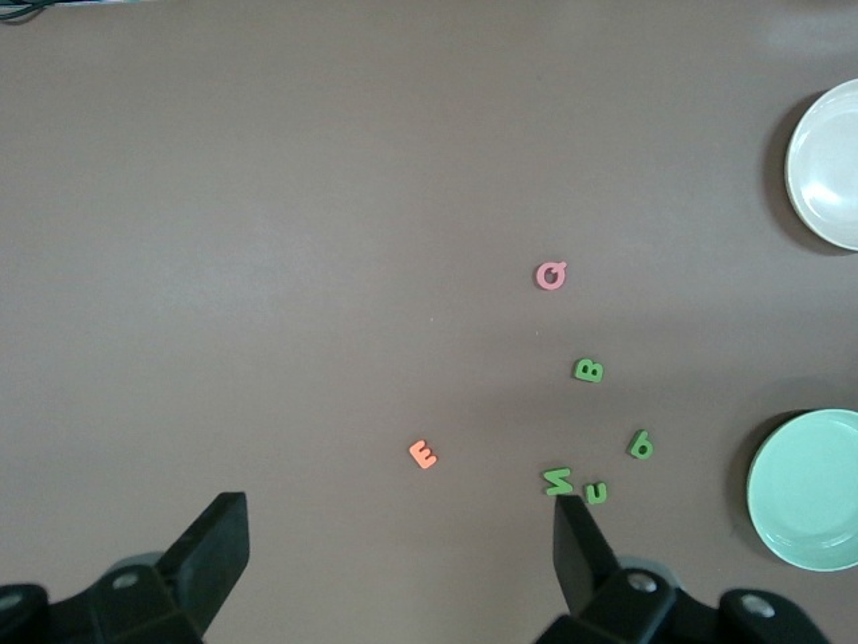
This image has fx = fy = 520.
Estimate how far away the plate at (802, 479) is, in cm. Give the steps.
Real span ≈ 18.5 cm
Opposite edges: (802, 415), (802, 566)
Apparent span = 566 - 415 = 151 px
Depth = focal length × real span / apparent span = 520 × 18.5 / 151 = 63.7 cm
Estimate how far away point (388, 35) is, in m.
0.598
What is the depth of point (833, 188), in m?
0.618
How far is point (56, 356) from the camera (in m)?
0.606
